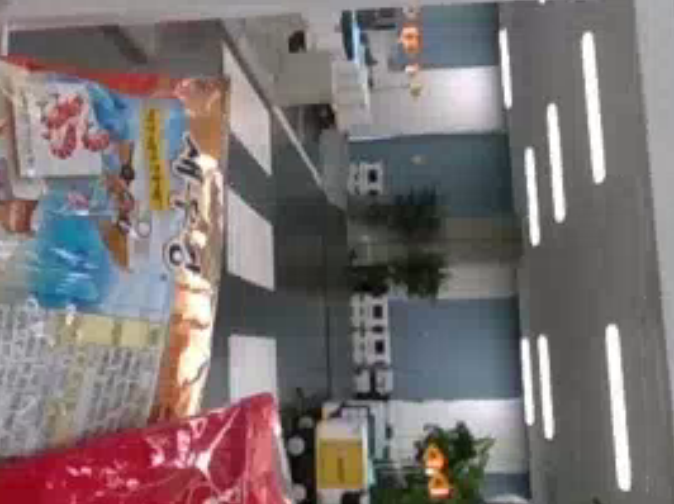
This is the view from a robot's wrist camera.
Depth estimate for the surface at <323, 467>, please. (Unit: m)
6.927 metres

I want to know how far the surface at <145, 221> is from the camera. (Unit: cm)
35.6 centimetres

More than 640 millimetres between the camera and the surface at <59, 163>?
no

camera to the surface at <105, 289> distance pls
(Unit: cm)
34.5 centimetres

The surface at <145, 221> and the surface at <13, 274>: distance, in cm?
5.1 centimetres

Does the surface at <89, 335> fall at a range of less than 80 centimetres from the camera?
yes

